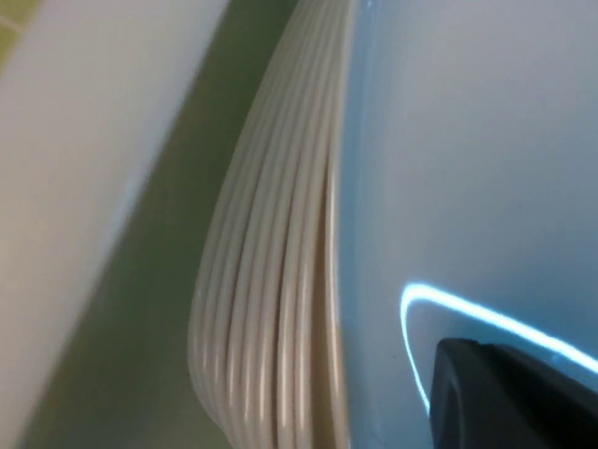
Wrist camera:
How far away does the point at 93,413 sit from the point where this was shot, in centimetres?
Maybe 17.3 cm.
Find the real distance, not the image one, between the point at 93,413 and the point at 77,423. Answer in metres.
It comes to 0.005 m.
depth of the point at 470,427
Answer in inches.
3.4 in from the camera.
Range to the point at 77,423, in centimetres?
Its depth is about 17.1 cm.
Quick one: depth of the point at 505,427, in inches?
3.4 in from the camera.
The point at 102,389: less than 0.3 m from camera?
yes
